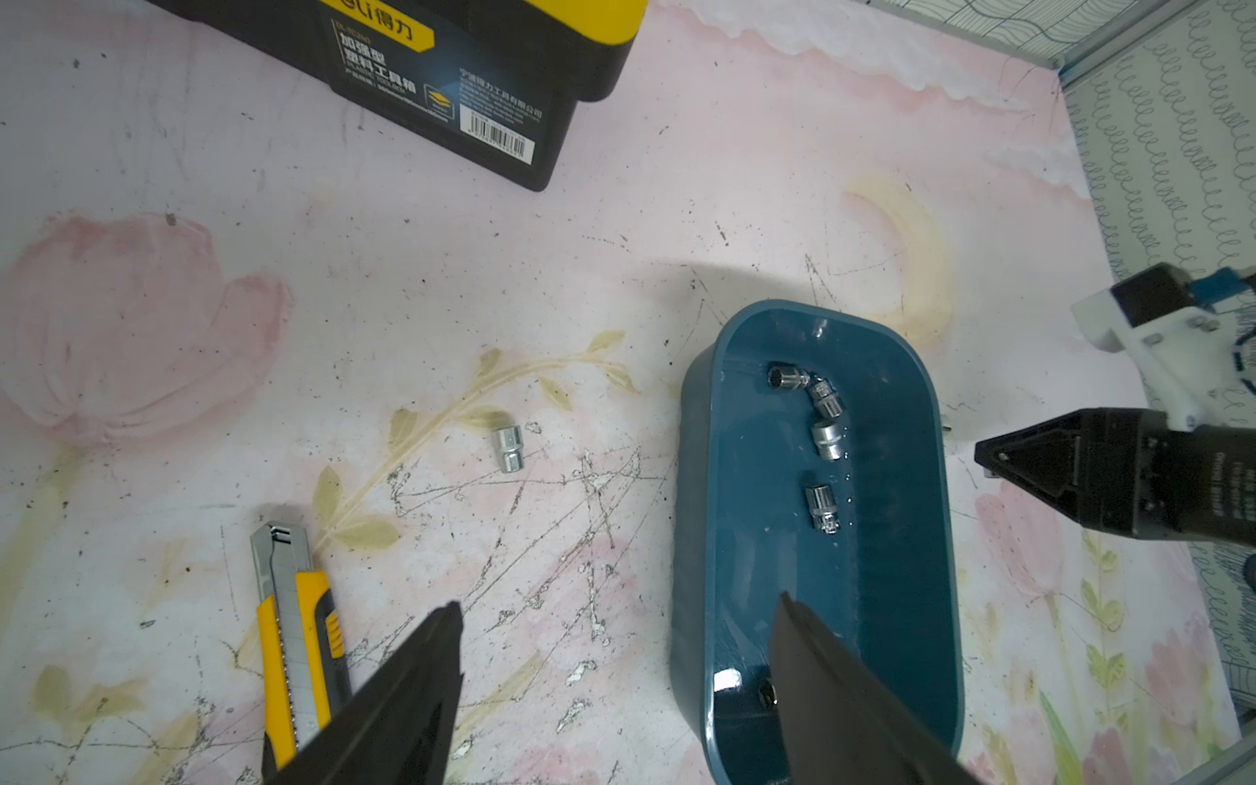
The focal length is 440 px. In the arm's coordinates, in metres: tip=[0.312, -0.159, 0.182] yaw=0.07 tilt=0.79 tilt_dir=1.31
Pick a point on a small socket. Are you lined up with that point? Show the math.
Small socket: pixel (507, 437)
Spot straight below the gripper: (526, 557)
Gap right in the image ≈ -0.016 m
Gap up in the image ≈ 0.060 m
Image right, in the arm's axes = (cos(yaw), sin(yaw)) = (cos(0.07), sin(0.07)) = (0.998, 0.070)
Image up, in the arm's axes = (-sin(yaw), cos(yaw)) = (-0.070, 0.998)
Move = gap right * image right + gap up * image up = -0.016 * (0.998, 0.070) + 0.060 * (-0.070, 0.998) = (-0.020, 0.059) m
New position = tip + move = (0.312, -0.159) + (-0.020, 0.059) = (0.292, -0.100) m
Length of the move = sqrt((-0.020)^2 + 0.059^2) = 0.062 m
Lined up (within 0.02 m)? 0.062 >= 0.02, so no
